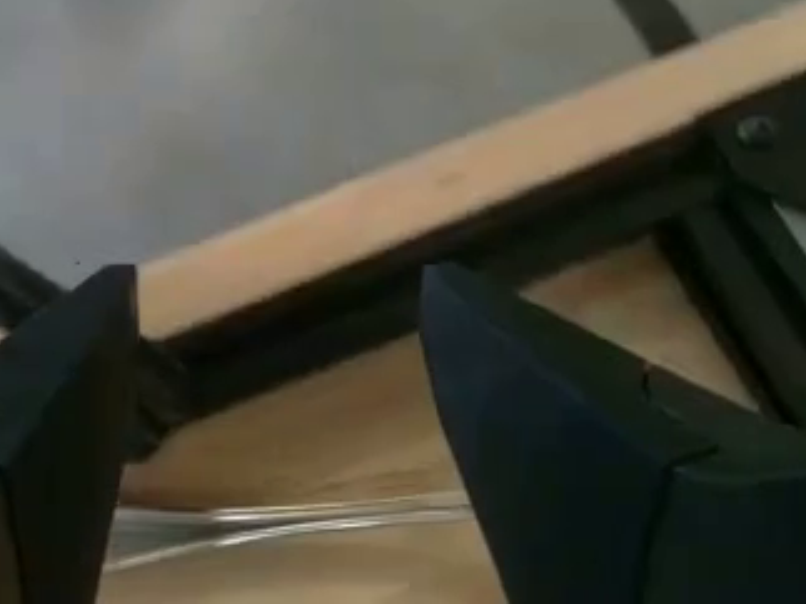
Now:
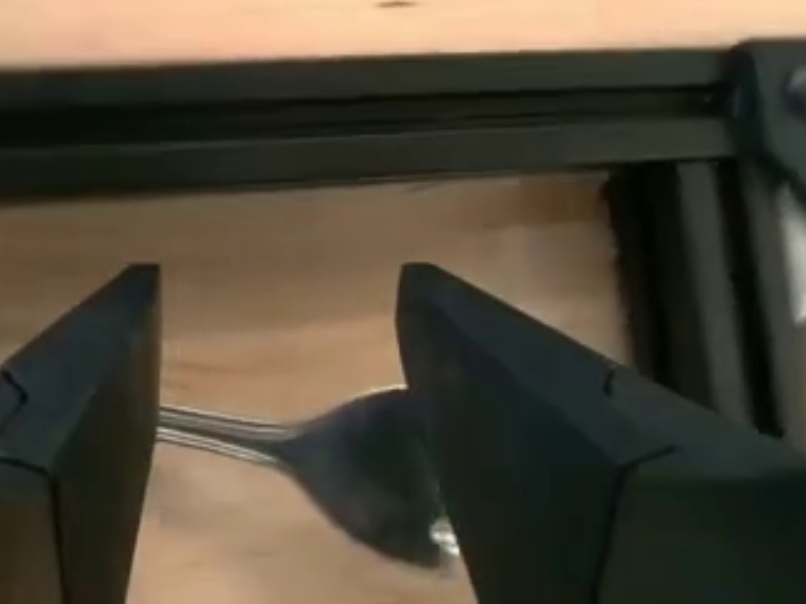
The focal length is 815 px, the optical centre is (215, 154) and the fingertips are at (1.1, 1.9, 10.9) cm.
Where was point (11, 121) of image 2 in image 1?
[232, 348]
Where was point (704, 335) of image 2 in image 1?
[764, 337]
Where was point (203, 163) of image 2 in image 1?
[359, 334]
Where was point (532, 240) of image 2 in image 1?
[614, 306]
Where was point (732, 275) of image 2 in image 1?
[765, 283]
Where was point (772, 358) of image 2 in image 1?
out of view
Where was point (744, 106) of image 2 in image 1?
[720, 158]
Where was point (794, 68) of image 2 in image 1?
[737, 123]
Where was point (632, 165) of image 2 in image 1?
[653, 228]
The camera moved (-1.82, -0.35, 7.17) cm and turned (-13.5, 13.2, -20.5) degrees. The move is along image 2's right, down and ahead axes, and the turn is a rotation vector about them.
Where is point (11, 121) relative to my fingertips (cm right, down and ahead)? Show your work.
Same point in image 1: (232, 348)
Lens distortion: small
Without the rotation = (232, 348) rotated by (13.5, -13.2, 20.5) degrees = (11, 118)
Disparity in y = 118 - 121 = -3 px, too small to triangulate
Depth by eye ≈ 12.2 cm
Right of the camera = (x - centre x) · depth / focal length = (11 - 215) · 12.2 / 815 = -3.1 cm
Down from the camera = (y - centre y) · depth / focal length = (121 - 154) · 12.2 / 815 = -0.5 cm
Offset = (right, down, depth) - fingertips = (-3.1, -0.5, 12.2) - (1.1, 1.9, 10.9) = (-4.2, -2.4, 1.3) cm
Would the fingertips close on that exact spot? no
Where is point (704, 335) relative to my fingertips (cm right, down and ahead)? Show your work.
Same point in image 1: (764, 337)
Lens distortion: small
Without the rotation = (764, 337) rotated by (13.5, -13.2, 20.5) degrees = (460, 260)
Disparity in x = 460 - 704 = -244 px
Pixels from centre = 460 - 215 = 245 px
Depth = (focal length · move right - pixels from centre · move ahead) / disparity = (815 · (-1.82) - 245 · 7.17) / (-244) = (-1483.3 - 1756.65) / (-244) = -3239.95 / (-244) = 13.3 cm
Right of the camera = (x - centre x) · depth / focal length = (704 - 215) · 13.3 / 815 = 8.0 cm
Down from the camera = (y - centre y) · depth / focal length = (335 - 154) · 13.3 / 815 = 3.0 cm
Offset = (right, down, depth) - fingertips = (8.0, 3.0, 13.3) - (1.1, 1.9, 10.9) = (6.9, 1.1, 2.4) cm
Would the fingertips close on that exact spot? no
